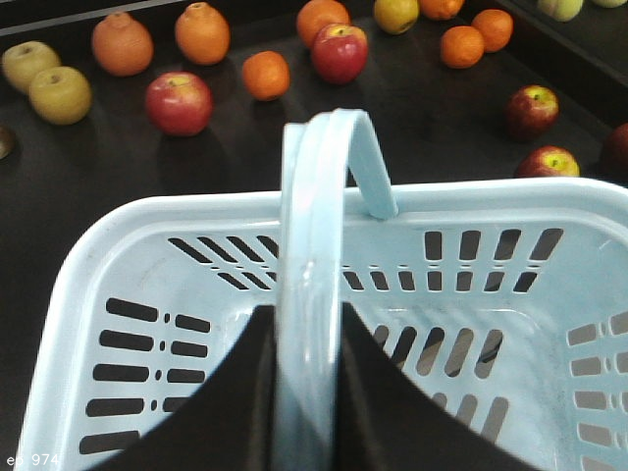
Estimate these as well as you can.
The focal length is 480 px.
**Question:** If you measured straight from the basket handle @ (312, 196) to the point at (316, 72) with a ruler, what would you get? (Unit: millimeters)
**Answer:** 781

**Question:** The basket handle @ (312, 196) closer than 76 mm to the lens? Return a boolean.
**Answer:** False

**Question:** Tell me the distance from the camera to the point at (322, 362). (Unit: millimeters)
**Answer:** 100

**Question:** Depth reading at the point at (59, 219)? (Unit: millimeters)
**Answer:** 619

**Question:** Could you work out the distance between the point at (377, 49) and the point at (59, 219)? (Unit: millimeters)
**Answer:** 619

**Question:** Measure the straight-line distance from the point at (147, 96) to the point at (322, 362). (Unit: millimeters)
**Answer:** 654

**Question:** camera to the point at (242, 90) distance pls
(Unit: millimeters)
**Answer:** 810

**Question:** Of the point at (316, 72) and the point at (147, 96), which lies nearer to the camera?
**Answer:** point at (147, 96)

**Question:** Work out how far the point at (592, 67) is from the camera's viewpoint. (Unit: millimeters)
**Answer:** 778

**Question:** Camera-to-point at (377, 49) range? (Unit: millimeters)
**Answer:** 910

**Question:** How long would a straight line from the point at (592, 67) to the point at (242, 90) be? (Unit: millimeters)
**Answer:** 561

